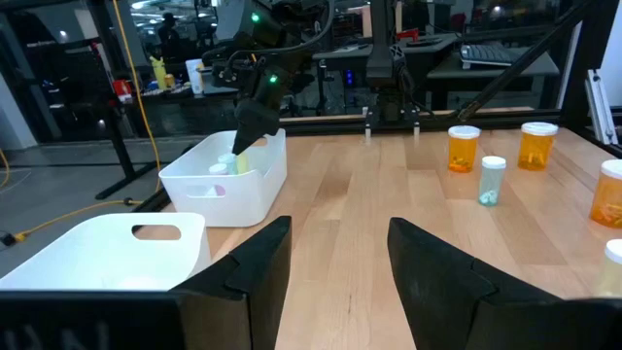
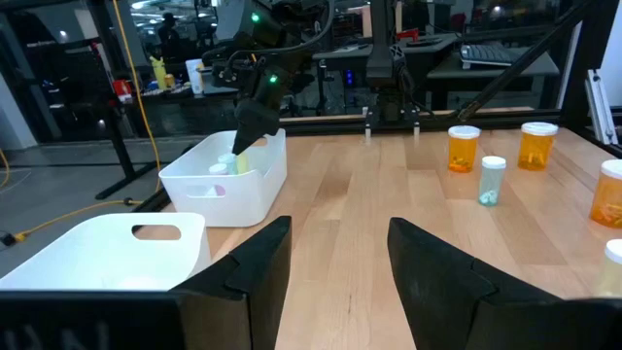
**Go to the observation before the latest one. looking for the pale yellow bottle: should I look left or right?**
right

